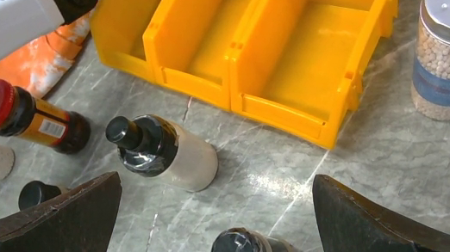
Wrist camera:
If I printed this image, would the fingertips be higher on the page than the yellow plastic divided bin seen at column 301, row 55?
no
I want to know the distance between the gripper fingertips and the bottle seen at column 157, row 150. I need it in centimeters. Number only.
17.3
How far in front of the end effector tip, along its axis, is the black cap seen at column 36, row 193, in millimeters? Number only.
108
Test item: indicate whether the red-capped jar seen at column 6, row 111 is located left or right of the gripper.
left
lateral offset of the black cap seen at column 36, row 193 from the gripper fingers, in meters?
left: 0.203
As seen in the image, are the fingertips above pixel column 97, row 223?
yes
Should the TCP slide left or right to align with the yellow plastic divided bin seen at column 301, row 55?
right
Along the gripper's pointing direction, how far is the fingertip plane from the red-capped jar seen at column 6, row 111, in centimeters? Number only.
19.9
